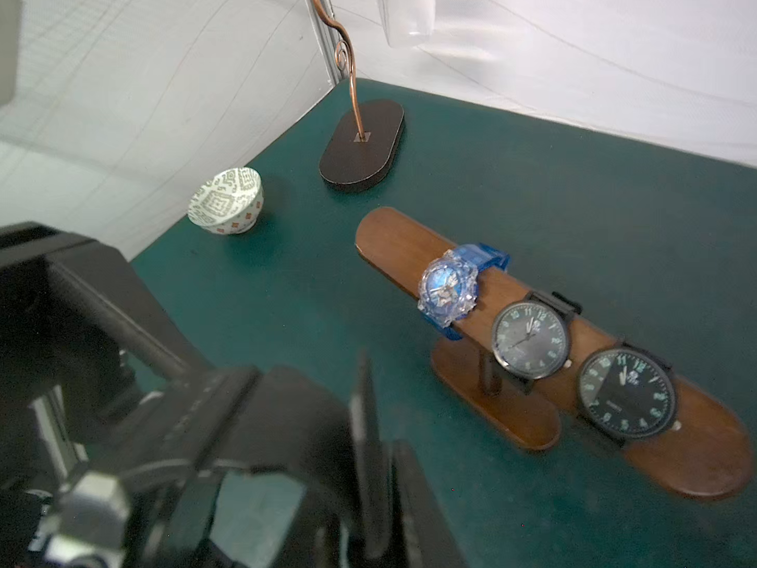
Prompt: Determine whether the brown wooden stand located at column 698, row 460 is within 10cm of the end-effector fingertips.
Response: No

Prompt: Camera view: the watch located at column 448, row 285 left or right of the gripper?
Response: Right, judging by the image.

Prompt: In gripper-forward terms, how far away is the watch located at column 448, row 285 from the tips?
Response: 12.5cm along the approach axis.

